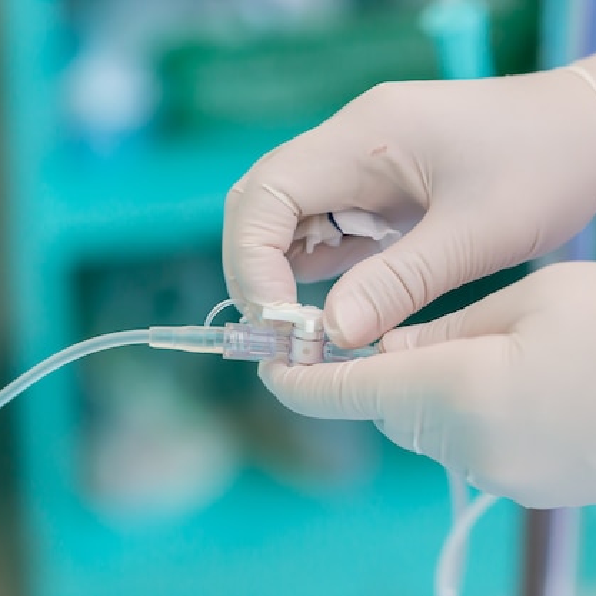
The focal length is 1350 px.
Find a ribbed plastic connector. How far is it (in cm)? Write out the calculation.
Pixel: (222, 340)
Endpoints: (150, 336), (287, 345)
Apparent size = sqrt((287 - 150)^2 + (345 - 336)^2) = 137 px
Physical size ≈ 4.3 cm
Distance from the camera = focal length * physical size / apparent size = 1350 * 4.3 / 137 = 42.4 cm
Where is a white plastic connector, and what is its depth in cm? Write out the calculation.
Pixel: (302, 332)
Endpoints: (283, 306), (322, 360)
Apparent size = sqrt((322 - 283)^2 + (360 - 306)^2) = 67 px
Physical size ≈ 2.1 cm
Distance from the camera = focal length * physical size / apparent size = 1350 * 2.1 / 67 = 42.3 cm
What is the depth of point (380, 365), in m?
0.412
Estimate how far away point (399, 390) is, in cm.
40.7
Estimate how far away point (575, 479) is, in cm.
39.9
